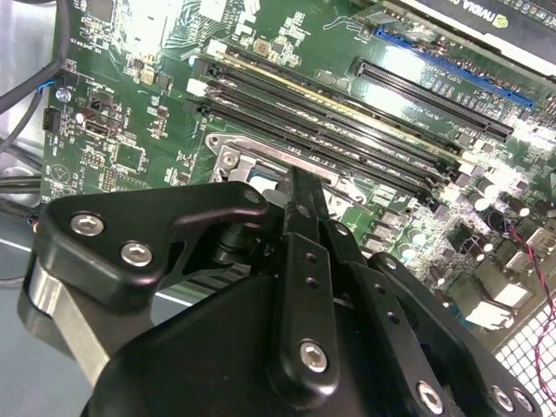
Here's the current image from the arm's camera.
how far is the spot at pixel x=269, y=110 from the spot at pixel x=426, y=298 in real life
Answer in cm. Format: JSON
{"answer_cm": 12.7}
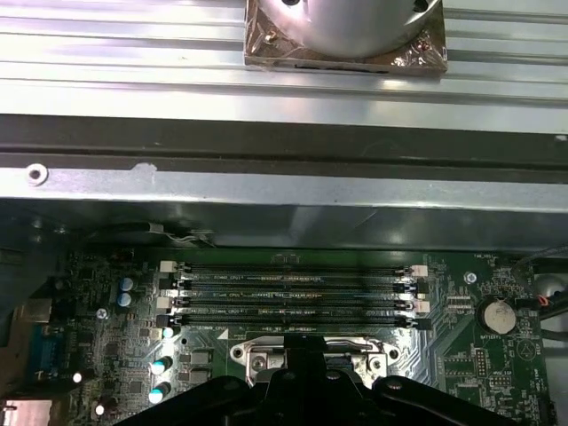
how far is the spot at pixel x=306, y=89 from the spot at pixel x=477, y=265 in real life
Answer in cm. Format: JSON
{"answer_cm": 17.5}
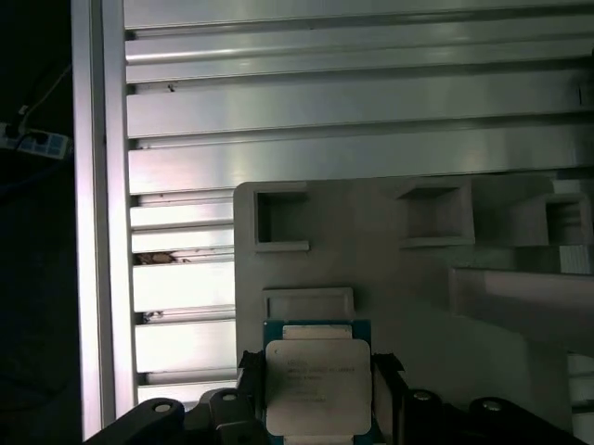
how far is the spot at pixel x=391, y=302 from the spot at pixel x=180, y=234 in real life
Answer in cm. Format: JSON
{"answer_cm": 14.8}
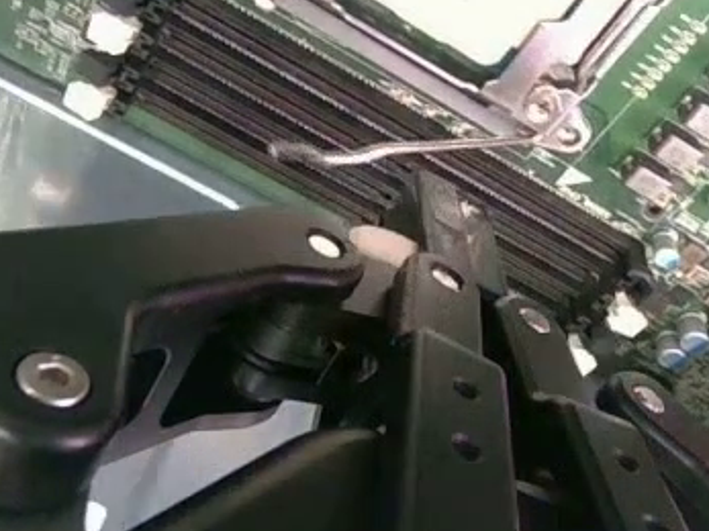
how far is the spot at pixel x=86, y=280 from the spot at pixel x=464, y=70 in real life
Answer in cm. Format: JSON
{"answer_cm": 12.8}
